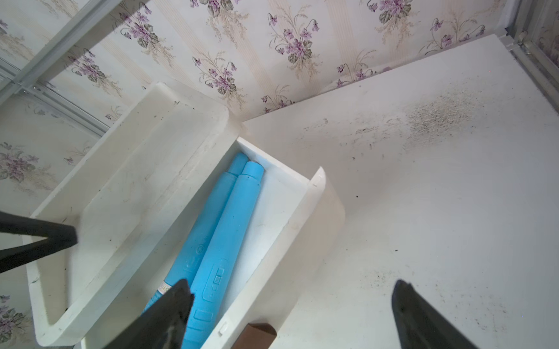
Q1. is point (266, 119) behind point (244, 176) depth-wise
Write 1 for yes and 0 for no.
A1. 1

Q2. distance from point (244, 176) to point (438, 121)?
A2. It comes to 36 cm.

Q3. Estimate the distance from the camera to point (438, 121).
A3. Depth: 38 cm.

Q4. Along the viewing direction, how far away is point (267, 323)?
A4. Somewhere near 19 cm.

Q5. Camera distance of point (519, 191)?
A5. The depth is 28 cm.

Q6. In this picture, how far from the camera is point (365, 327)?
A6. About 30 cm from the camera.

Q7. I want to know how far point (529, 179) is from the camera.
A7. That's 28 cm.

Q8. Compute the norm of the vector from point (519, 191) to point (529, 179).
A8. roughly 2 cm

